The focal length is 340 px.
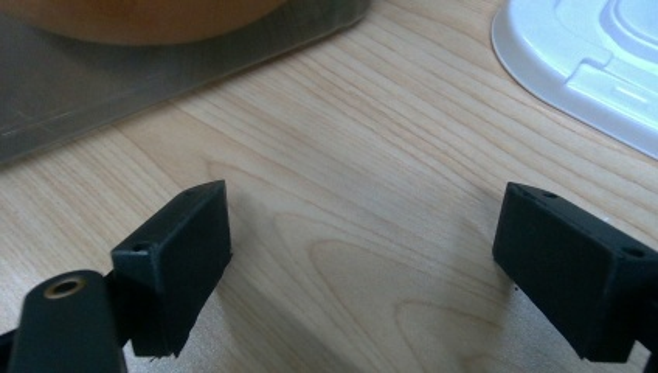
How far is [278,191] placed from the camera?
0.110 metres

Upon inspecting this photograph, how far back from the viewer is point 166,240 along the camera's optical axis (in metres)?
0.060

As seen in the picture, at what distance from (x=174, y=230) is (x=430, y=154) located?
8.5 cm

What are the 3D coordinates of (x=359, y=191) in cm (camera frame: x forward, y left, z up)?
(11.0, -1.0, -0.2)

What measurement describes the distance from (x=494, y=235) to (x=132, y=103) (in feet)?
0.437

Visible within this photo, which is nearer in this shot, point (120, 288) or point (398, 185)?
point (120, 288)

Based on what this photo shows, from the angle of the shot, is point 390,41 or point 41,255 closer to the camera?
point 41,255

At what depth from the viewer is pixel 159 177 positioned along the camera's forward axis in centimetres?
11.3

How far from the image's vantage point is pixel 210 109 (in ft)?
0.414

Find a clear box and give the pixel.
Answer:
(117, 86)

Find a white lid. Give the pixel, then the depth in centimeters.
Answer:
(590, 64), 12.0 centimeters

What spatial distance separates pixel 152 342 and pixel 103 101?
0.097m

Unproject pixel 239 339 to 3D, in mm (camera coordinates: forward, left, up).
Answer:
(89, 24, -41)

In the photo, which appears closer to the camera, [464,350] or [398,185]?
[464,350]

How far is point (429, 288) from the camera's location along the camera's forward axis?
0.095 metres

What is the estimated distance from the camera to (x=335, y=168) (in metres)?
0.114

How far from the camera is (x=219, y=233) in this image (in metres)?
0.082

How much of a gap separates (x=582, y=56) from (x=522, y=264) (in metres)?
0.091

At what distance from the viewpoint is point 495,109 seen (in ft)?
0.412
